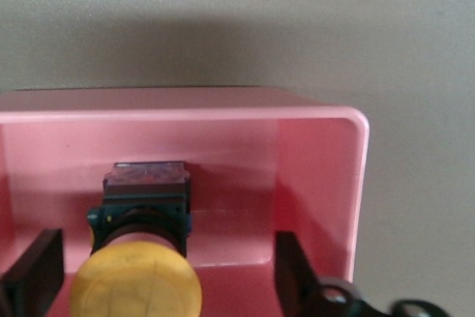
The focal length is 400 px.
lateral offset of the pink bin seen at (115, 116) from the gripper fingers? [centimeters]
left by 1.4

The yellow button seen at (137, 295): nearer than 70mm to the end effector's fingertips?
Yes.

